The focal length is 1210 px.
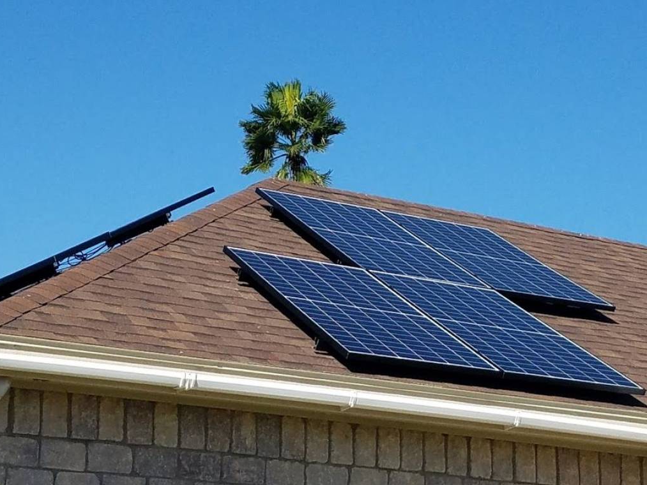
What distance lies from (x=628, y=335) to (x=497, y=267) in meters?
1.66

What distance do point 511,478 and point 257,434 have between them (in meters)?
2.51

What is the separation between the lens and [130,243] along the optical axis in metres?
11.5

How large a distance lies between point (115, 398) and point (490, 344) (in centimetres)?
388

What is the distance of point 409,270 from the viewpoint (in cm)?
1271

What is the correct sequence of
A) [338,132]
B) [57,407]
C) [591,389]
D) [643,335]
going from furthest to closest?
[338,132], [643,335], [591,389], [57,407]

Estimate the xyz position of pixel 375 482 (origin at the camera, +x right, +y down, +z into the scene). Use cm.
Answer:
(44, 200, 1008)

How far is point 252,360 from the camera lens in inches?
387

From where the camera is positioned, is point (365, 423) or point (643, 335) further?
point (643, 335)

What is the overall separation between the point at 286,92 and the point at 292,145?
4.72ft

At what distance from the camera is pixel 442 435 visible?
1048cm

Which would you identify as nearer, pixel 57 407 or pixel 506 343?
pixel 57 407

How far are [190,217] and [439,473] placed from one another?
3.98 meters

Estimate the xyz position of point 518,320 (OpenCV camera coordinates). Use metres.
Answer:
(1.98, 0.79, 12.28)

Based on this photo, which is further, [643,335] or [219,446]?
[643,335]

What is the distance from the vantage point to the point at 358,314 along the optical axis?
1096cm

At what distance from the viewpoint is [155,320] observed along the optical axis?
9969mm

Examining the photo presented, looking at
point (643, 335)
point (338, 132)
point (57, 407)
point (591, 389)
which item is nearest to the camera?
point (57, 407)

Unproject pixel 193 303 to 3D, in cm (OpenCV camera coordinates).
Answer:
(-114, 53, 1060)

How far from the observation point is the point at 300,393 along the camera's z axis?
9409mm

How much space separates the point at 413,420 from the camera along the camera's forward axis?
10.1 metres

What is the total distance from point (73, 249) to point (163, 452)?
3.11 m

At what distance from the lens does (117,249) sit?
1130cm
